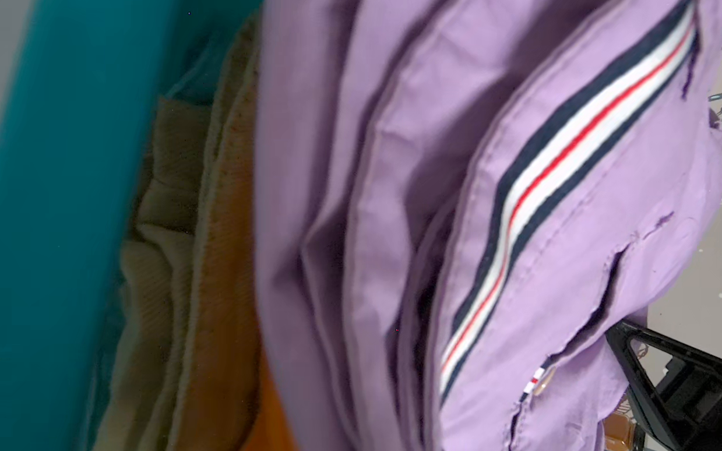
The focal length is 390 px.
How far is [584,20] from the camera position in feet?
0.204

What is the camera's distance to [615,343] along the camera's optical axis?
0.755 ft

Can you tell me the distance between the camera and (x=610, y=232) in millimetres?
113

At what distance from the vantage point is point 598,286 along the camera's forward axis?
144mm

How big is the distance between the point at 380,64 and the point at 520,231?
0.144 ft

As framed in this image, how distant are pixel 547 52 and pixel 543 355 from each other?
0.114m

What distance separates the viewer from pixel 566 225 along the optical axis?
90mm

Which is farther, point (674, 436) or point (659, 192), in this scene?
point (674, 436)

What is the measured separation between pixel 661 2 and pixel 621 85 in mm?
13

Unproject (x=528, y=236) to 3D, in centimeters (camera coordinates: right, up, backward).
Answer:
(3.7, -0.2, -8.3)

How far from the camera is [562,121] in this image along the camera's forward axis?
6.8cm

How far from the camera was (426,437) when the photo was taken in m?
0.064

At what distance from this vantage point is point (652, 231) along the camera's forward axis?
5.74 inches

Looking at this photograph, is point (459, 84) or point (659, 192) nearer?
point (459, 84)

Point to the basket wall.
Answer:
[25, 259]

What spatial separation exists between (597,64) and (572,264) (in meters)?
0.061

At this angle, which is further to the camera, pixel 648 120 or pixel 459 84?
pixel 648 120

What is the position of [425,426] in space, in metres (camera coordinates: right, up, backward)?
(0.011, -0.032, -0.065)
